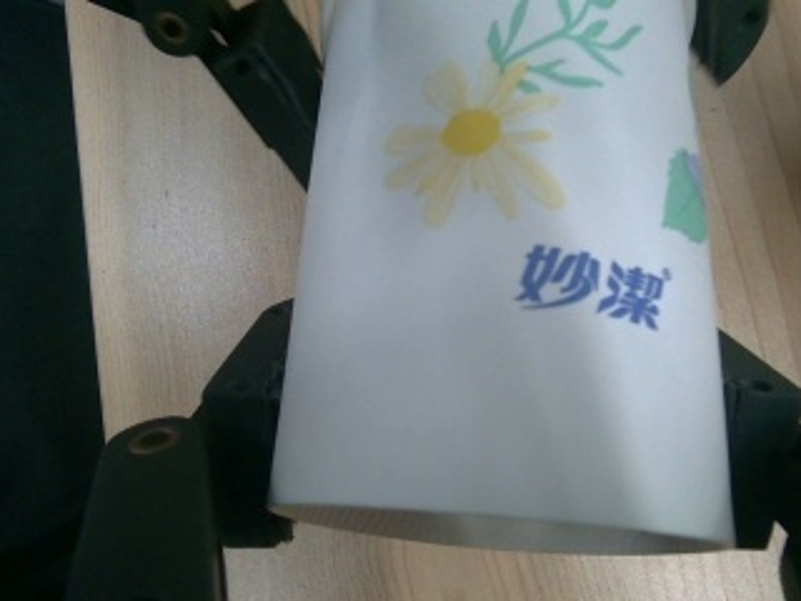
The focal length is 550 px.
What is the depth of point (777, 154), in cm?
16.4
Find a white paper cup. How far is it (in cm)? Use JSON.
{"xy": [496, 274], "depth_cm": 5.5}
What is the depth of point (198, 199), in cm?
17.6
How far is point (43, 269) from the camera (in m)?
0.206
